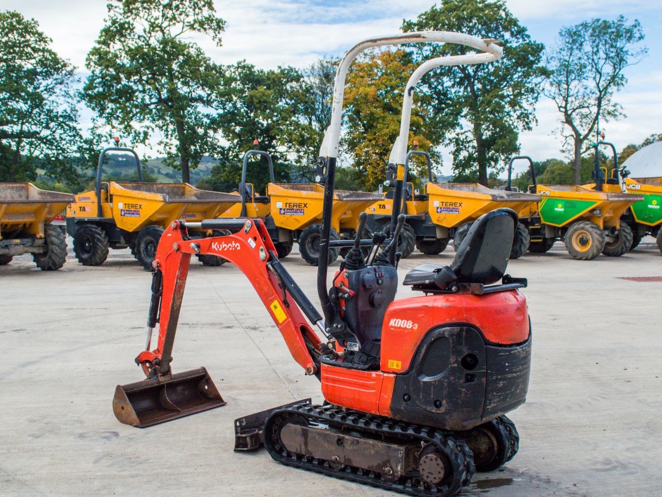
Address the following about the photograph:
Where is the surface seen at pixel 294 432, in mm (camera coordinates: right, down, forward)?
(-217, 1095, 4265)

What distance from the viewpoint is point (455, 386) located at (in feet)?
11.9

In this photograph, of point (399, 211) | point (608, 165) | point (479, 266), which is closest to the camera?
point (479, 266)

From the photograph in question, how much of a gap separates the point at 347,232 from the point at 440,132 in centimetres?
2204

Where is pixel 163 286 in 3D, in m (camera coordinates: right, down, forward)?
(-1.24, 0.28, 5.34)

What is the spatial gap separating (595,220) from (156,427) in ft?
49.5

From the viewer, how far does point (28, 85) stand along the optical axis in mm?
35302

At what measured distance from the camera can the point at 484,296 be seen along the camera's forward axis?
12.2 feet

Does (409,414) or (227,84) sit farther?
(227,84)

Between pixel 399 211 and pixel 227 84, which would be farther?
pixel 227 84

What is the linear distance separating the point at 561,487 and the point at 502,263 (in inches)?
51.8

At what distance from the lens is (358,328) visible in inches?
171

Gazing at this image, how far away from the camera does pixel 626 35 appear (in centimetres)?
4186

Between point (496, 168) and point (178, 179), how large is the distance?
714 inches

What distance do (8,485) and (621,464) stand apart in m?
3.55

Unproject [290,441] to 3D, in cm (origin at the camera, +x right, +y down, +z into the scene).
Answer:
(-24, 116, 430)

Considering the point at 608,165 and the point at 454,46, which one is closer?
the point at 454,46

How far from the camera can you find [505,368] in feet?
12.1

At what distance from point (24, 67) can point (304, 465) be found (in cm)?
3621

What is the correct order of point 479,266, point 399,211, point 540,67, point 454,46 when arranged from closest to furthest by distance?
point 479,266 < point 399,211 < point 454,46 < point 540,67

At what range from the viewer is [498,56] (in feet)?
13.3

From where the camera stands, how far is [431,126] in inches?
1472

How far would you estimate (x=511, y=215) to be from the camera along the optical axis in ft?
12.4
